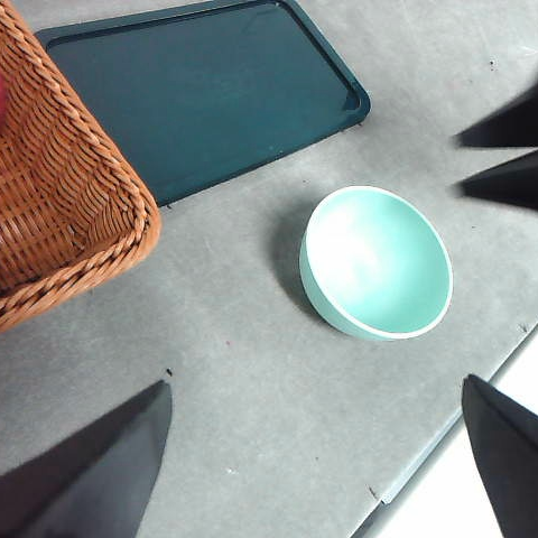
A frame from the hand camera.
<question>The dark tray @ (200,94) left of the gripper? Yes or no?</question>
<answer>Yes</answer>
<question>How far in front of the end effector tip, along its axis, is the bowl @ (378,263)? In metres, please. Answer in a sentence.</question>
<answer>The along-axis distance from the fingertips to the bowl @ (378,263) works out to 0.303 m.</answer>
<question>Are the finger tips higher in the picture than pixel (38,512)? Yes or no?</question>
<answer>Yes.</answer>
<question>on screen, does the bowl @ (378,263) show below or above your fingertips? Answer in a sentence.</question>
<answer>The bowl @ (378,263) appears above the fingertips in the picture.</answer>
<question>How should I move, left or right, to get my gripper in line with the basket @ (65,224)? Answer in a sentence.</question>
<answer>Relative to the end effector, the basket @ (65,224) falls on the left.</answer>
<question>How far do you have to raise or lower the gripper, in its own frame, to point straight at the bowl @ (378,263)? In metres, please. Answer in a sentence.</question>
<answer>In the tool frame, the vertical correction needed to align with the bowl @ (378,263) is 0.076 m down.</answer>
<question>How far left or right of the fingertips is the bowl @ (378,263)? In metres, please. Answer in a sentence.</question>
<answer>Centering the tool tip on the bowl @ (378,263) calls for a sideways translation of 0.050 m right.</answer>
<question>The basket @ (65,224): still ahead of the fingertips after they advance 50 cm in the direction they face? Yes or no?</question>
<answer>No</answer>
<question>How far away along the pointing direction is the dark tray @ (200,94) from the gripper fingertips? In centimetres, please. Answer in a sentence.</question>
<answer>The approach-axis offset between the TCP and the dark tray @ (200,94) is 34.3 cm.</answer>
